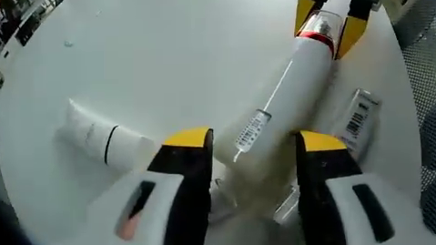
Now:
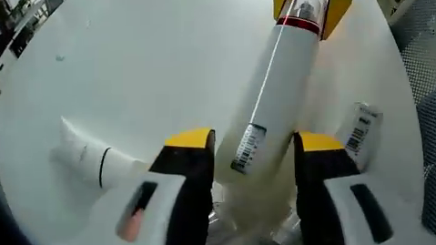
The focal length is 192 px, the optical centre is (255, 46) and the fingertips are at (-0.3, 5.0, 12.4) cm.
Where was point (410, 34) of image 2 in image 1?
[412, 33]
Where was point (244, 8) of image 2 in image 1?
[254, 8]
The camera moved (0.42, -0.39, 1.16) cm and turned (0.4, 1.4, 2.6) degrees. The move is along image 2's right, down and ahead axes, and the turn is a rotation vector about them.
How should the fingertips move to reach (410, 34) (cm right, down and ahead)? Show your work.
In image 1: (412, 33)
Lens distortion: too large to triangulate
Depth: about 18.1 cm
Right of the camera: about 19.2 cm
Down from the camera: about -1.5 cm
From the fingertips = (right, down, depth) - fingertips = (19.2, -1.5, 18.1) - (-0.3, 5.0, 12.4) = (19.5, -6.5, 5.7) cm
Between the fingers? no
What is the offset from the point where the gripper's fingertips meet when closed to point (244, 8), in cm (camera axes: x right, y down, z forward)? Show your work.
In image 1: (254, 8)
Lens distortion: small
With the camera's turn undone = (254, 8) rotated by (-0.4, -1.4, -2.6) degrees = (248, 10)
Disparity in x = 248 - 244 = 4 px, too small to triangulate
Depth: about 27.2 cm
Right of the camera = (x - centre x) * depth / focal length = (244 - 255) * 27.2 / 192 = -1.6 cm
Down from the camera = (y - centre y) * depth / focal length = (8 - 46) * 27.2 / 192 = -5.4 cm
From the fingertips = (right, down, depth) - fingertips = (-1.6, -5.4, 27.2) - (-0.3, 5.0, 12.4) = (-1.3, -10.4, 14.8) cm
Between the fingers? no
